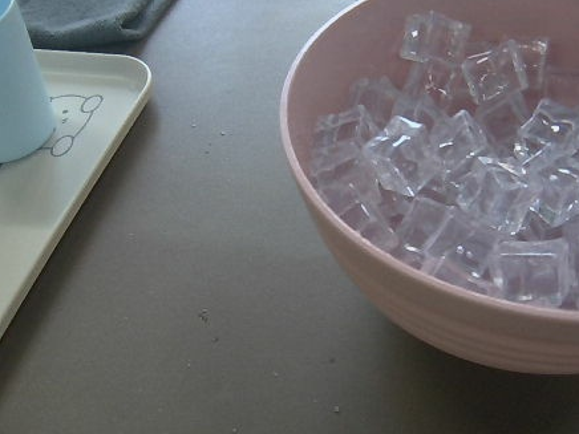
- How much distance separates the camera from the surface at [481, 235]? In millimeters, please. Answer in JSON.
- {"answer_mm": 223}
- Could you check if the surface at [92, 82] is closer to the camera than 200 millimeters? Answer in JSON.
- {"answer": false}
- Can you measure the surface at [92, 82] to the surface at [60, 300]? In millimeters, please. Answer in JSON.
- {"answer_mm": 183}
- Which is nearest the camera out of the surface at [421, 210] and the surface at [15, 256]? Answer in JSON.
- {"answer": "surface at [421, 210]"}
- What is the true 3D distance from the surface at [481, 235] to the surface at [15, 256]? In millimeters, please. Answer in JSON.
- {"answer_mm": 241}
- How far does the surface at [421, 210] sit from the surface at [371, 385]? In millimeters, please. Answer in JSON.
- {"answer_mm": 79}
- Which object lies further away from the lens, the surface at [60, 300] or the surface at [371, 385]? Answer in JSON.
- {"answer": "surface at [60, 300]"}
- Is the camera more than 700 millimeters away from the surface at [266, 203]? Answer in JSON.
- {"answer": false}
